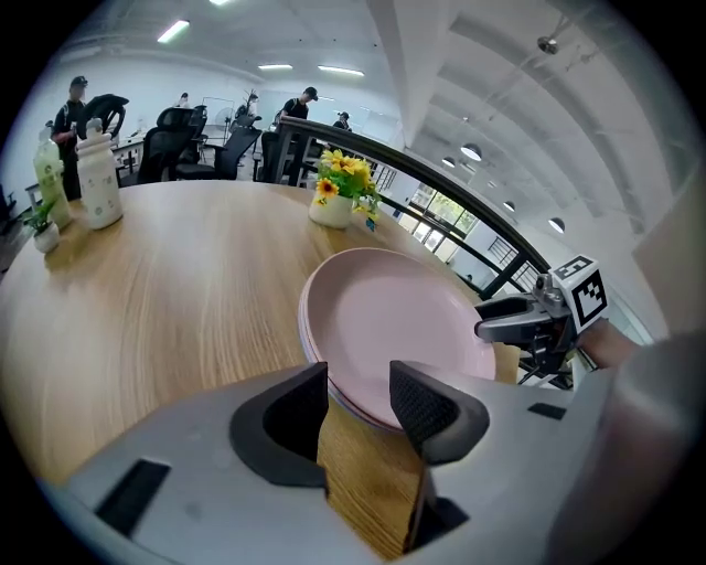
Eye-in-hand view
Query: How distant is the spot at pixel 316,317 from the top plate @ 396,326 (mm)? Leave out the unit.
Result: 91
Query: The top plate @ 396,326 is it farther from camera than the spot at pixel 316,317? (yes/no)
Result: Yes.
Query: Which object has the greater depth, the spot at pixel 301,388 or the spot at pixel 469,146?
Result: spot at pixel 469,146
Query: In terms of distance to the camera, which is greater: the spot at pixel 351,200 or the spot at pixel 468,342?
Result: spot at pixel 351,200
